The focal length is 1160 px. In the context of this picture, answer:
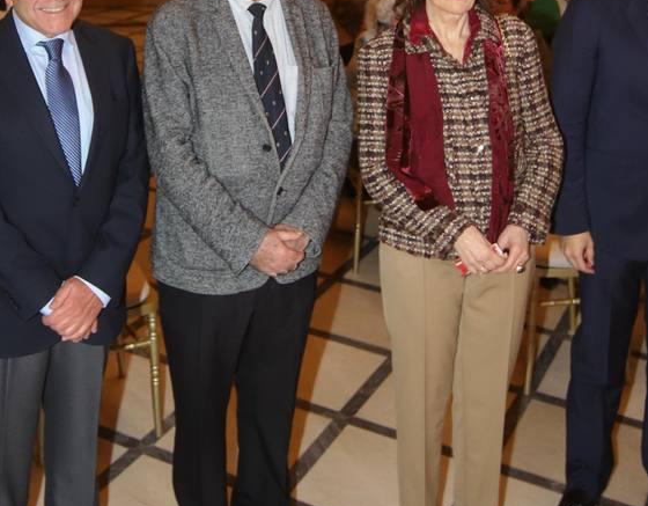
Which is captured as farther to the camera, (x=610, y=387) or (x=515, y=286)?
(x=610, y=387)

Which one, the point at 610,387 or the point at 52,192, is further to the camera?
the point at 610,387

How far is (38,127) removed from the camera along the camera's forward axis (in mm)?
2313

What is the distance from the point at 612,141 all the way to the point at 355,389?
4.81 feet

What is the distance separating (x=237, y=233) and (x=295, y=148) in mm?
235

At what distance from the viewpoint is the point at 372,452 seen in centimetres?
362

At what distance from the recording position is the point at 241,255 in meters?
2.39

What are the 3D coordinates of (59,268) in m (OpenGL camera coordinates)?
(-0.56, -0.03, -2.41)

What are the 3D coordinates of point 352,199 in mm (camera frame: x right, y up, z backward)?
(143, 272, -6003)

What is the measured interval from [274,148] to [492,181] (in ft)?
1.57

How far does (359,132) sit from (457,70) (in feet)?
0.82

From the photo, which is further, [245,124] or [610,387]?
[610,387]

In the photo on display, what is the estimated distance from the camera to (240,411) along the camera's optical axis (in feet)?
8.80

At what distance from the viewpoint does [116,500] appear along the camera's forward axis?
326cm

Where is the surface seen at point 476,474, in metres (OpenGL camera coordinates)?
(0.36, -0.53, -2.77)

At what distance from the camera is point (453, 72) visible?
249 cm

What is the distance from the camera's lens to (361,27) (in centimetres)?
530

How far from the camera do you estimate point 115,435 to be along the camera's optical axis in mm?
3650

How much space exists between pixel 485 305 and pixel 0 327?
1.06 metres

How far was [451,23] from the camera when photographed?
251cm

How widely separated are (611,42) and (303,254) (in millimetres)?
970
